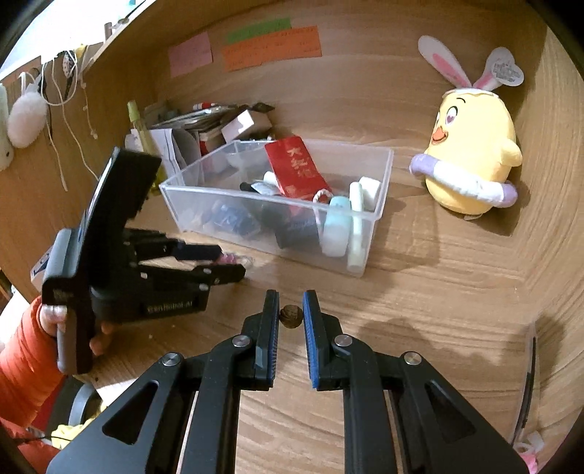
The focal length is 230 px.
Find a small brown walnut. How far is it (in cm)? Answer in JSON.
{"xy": [291, 316], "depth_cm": 12.1}
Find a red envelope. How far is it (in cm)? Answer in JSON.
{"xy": [295, 171], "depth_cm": 28.1}
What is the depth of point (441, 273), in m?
0.188
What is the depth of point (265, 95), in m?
0.382
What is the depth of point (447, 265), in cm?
19.3
